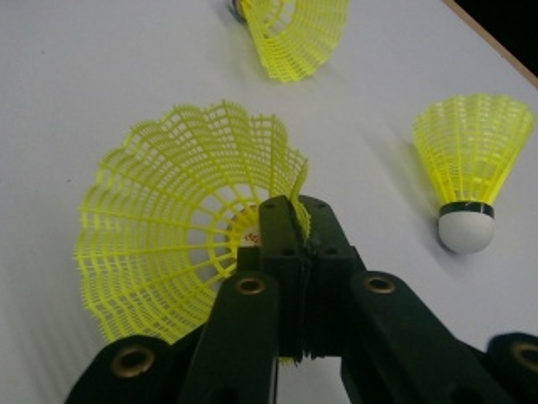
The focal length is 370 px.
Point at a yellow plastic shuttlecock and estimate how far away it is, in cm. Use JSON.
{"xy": [474, 128], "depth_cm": 19.5}
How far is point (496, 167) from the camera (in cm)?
19.4
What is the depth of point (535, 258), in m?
0.228
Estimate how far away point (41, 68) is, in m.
0.171
